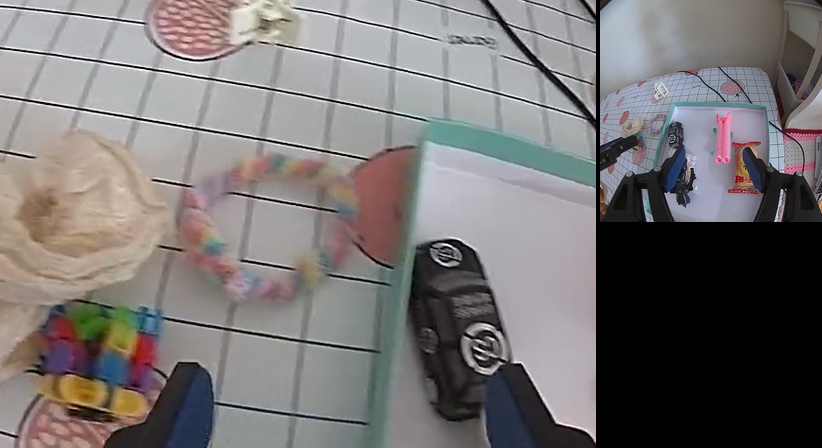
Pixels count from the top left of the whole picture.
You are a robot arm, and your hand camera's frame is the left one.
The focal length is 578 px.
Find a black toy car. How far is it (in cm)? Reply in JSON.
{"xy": [456, 330], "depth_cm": 20.5}
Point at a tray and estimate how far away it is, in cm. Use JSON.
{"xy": [381, 410], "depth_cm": 19.5}
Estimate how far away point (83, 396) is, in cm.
16.4
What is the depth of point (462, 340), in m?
0.202
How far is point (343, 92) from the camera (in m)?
0.278
